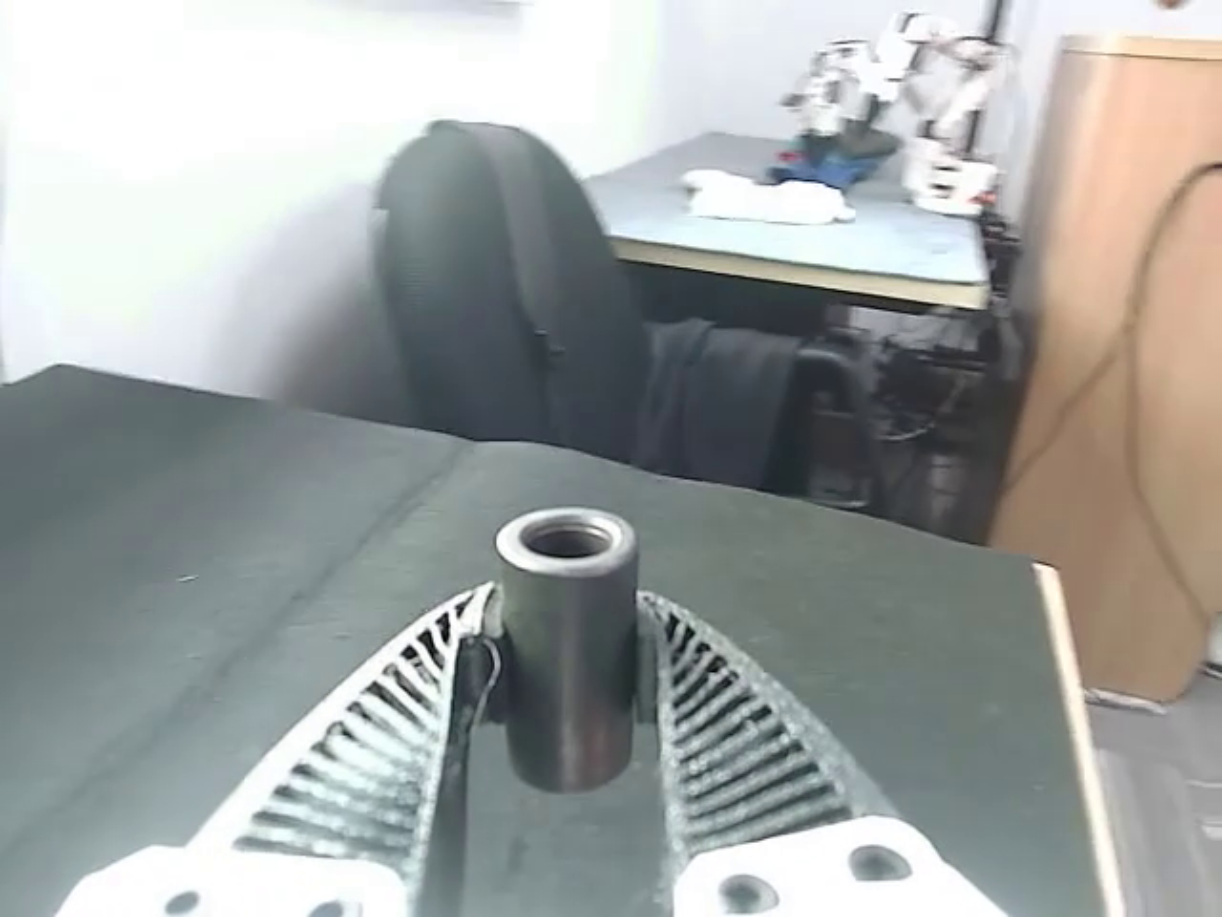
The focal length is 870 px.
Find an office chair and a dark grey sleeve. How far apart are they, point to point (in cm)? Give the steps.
Office chair: pixel (501, 287), depth ≈ 55.4 cm
Dark grey sleeve: pixel (568, 640), depth ≈ 11.4 cm
Gap in the image plane ≈ 14.0 cm
Depth gap = 55.4 − 11.4 = 44.0 cm
Distance = √(gap in the image plane² + depth gap²) = √(14.0² + 44.0²) = 46.2 cm
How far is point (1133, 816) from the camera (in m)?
0.97
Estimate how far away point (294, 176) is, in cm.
72.7
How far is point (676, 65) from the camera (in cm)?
147.8
